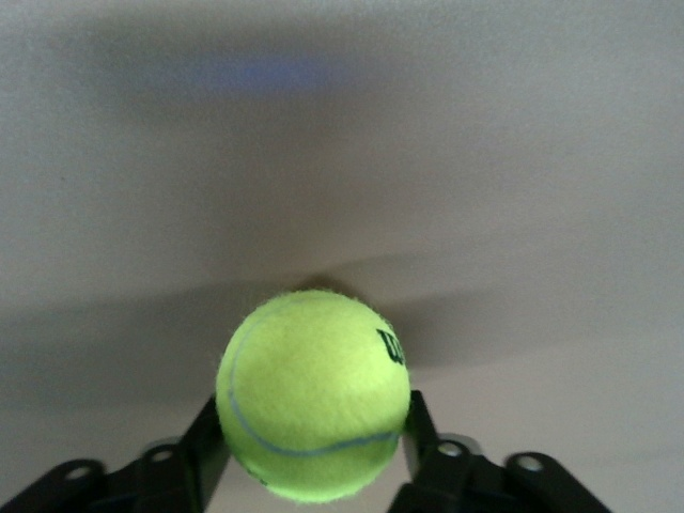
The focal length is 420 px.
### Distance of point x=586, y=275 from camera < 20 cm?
Yep.

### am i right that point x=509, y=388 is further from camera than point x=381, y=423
Yep.

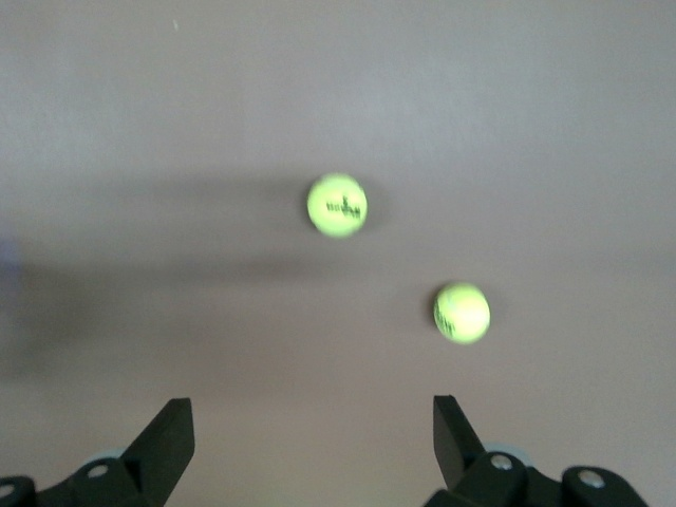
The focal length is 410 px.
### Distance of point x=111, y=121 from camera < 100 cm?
Yep.

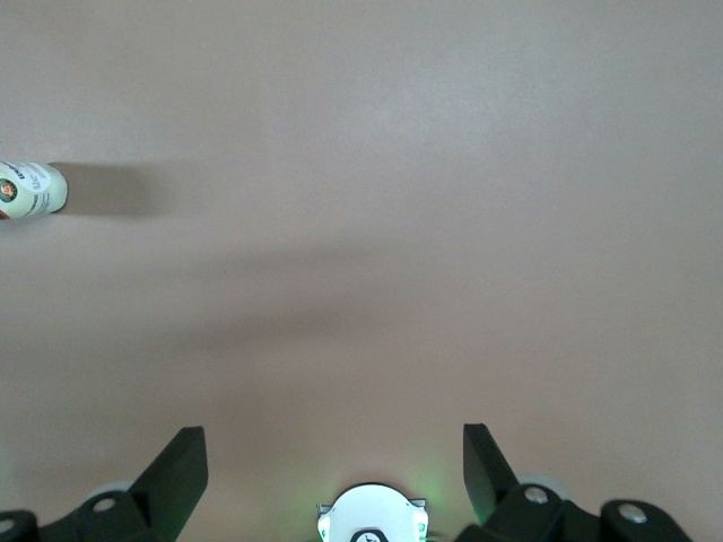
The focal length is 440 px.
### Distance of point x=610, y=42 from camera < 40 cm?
Nope.

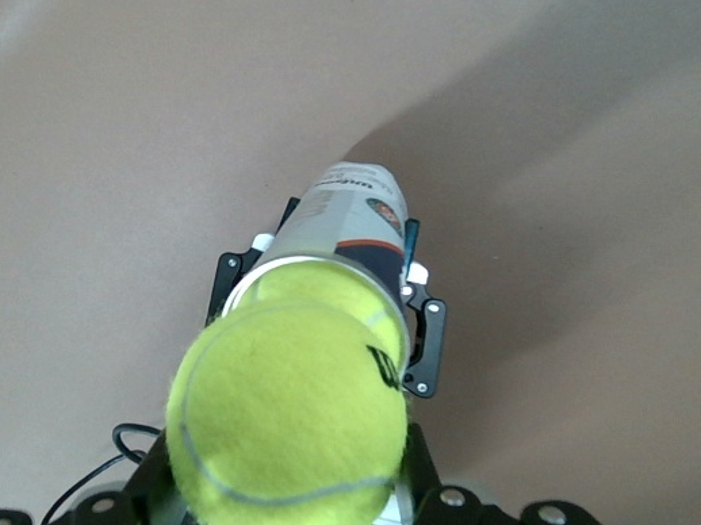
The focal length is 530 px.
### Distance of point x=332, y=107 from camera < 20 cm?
Nope.

